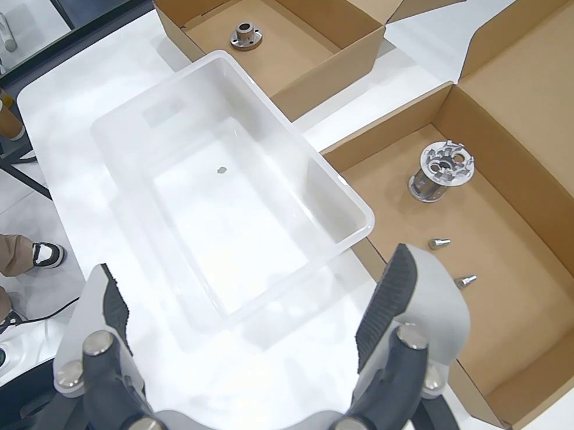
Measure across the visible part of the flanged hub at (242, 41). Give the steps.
Actual size ≈ 5.1 cm
Edge pixels: (235, 49), (255, 28)
Size in pixels = √((255 - 235)² + (49 - 28)²) = 29 px
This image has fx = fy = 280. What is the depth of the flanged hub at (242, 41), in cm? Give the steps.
Depth = focal length × actual size / size in pixels = 280 × 5.1 / 29 = 49.2 cm
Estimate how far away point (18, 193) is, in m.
1.221
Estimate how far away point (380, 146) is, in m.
0.372
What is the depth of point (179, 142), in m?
0.424
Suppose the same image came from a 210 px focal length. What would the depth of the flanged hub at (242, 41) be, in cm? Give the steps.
Depth = focal length × actual size / size in pixels = 210 × 5.1 / 29 = 36.9 cm
